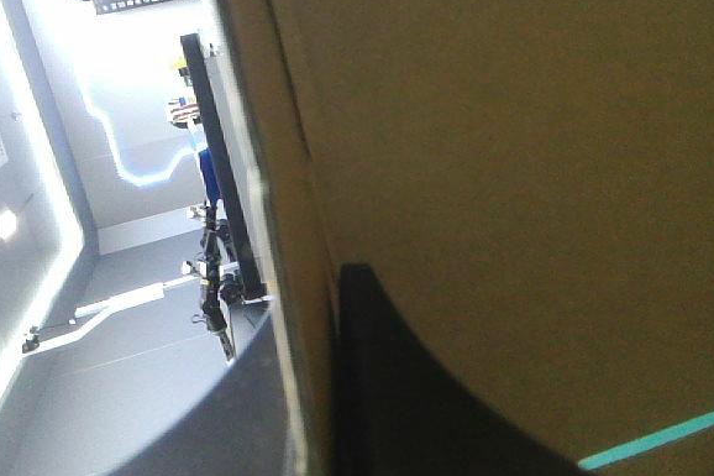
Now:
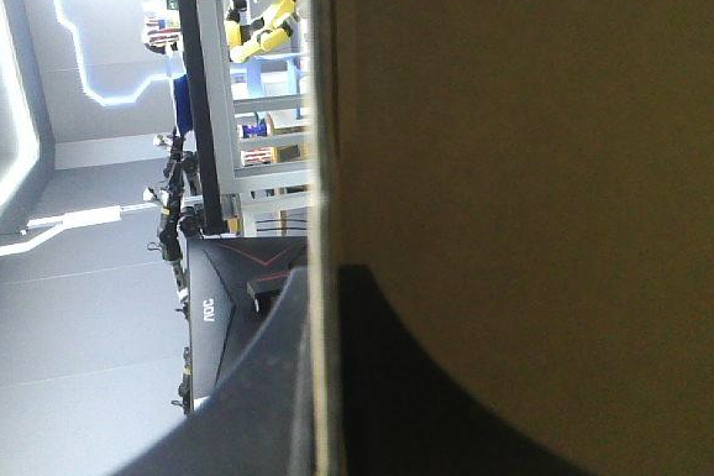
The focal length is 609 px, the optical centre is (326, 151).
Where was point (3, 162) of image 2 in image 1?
[49, 255]
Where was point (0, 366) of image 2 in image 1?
[64, 461]
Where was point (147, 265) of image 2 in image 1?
[194, 339]
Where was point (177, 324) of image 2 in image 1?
hidden
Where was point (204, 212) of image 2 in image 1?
[242, 277]
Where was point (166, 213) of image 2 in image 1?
[205, 283]
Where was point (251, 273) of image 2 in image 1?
hidden
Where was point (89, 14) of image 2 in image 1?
[116, 101]
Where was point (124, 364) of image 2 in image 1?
hidden
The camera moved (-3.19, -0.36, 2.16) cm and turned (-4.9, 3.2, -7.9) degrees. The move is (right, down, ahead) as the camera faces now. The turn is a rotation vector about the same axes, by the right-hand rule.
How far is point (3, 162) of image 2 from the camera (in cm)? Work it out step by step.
Same point in image 1: (49, 255)
Lens distortion: small
Corrected for the turn = (49, 255) rotated by (4.9, -3.2, 7.9) degrees = (1, 162)
Shift in x = 1 - 3 = -2 px, too small to triangulate
Depth: about 432.3 cm
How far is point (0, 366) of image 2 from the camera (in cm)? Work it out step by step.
Same point in image 1: (64, 461)
Lens distortion: small
Corrected for the turn = (64, 461) rotated by (4.9, -3.2, 7.9) degrees = (-3, 365)
Shift in x = -3 - 0 = -3 px, too small to triangulate
Depth: about 308.5 cm
